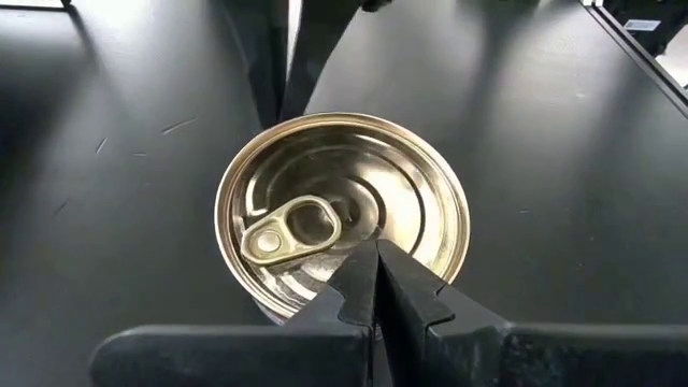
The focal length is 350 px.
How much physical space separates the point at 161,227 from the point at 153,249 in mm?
11

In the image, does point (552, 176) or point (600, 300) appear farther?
point (552, 176)

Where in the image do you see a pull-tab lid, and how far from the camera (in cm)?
[343,210], 12.4 cm

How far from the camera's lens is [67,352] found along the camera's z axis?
0.120 meters

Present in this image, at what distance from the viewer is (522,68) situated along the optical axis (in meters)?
0.239

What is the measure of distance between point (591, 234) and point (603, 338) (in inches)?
6.27

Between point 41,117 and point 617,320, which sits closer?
point 617,320

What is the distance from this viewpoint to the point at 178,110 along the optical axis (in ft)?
0.626

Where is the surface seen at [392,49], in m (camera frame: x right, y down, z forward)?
(0.032, -0.101, 0.239)

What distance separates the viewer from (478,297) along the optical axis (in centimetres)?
14.3

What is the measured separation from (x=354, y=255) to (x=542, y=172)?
142mm

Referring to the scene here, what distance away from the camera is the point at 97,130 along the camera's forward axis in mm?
178

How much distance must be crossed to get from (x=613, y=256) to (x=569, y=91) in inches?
4.76

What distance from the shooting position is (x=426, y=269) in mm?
83

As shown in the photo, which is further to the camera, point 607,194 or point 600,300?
point 607,194

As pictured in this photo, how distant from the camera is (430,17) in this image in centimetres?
26.8

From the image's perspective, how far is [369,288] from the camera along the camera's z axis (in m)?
0.072

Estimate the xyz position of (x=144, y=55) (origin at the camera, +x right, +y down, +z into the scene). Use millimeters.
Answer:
(-126, -89, 216)
